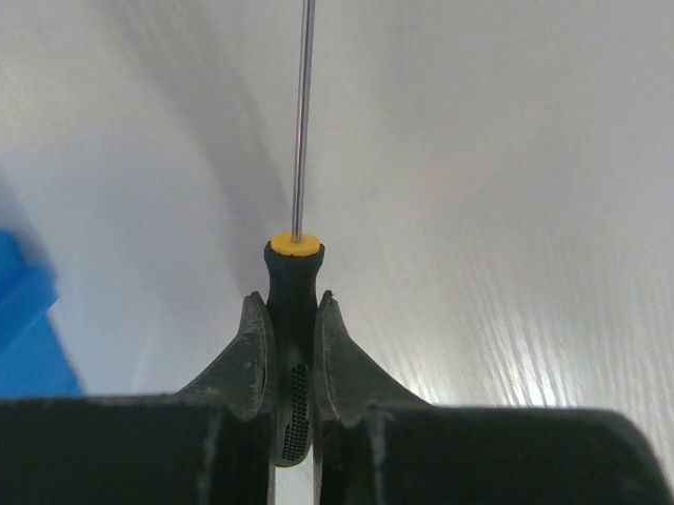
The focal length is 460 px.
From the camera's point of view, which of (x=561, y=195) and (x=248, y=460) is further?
(x=561, y=195)

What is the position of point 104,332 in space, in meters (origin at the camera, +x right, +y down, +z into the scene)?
(-0.101, 0.035, 0.190)

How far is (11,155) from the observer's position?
0.505 ft

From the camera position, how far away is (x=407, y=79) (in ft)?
0.482

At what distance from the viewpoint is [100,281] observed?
17.8 cm

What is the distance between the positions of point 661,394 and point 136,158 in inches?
9.53

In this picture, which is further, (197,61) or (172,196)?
(172,196)

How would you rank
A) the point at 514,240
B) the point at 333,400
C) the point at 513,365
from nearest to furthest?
1. the point at 333,400
2. the point at 514,240
3. the point at 513,365

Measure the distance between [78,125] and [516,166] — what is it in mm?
152

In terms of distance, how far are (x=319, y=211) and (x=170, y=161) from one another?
2.22 inches

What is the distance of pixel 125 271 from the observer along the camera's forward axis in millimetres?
177

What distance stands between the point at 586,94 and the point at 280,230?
111 millimetres

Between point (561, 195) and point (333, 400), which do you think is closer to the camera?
point (333, 400)

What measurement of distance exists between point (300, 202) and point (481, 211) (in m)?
0.066

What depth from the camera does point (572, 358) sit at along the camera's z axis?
201 mm

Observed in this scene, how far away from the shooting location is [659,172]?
0.537ft

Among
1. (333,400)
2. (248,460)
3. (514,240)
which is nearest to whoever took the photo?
(248,460)

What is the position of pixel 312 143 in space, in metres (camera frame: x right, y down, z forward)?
(-0.009, -0.037, 0.156)

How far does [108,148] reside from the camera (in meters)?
0.154

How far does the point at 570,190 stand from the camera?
0.544 ft

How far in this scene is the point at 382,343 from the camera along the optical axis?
0.641 ft

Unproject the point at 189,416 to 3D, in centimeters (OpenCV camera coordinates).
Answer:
(-1.1, 1.2, 3.3)

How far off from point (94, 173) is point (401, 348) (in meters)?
0.141
